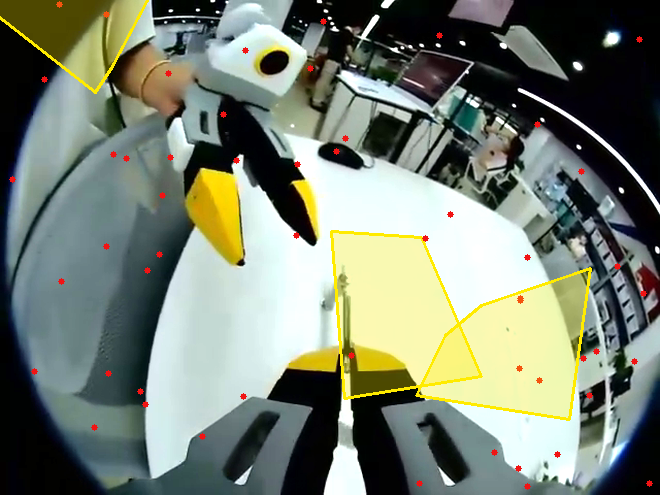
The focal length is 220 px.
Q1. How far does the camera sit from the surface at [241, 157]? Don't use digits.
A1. Thirty-eight centimetres.

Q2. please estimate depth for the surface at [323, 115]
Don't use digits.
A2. Two hundred eighty-six centimetres.

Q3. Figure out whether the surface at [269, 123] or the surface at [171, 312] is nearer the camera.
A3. The surface at [269, 123].

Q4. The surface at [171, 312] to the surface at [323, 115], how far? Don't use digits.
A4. Three hundred forty-four centimetres.

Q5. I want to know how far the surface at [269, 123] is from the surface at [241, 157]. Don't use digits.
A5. Twenty-nine centimetres.

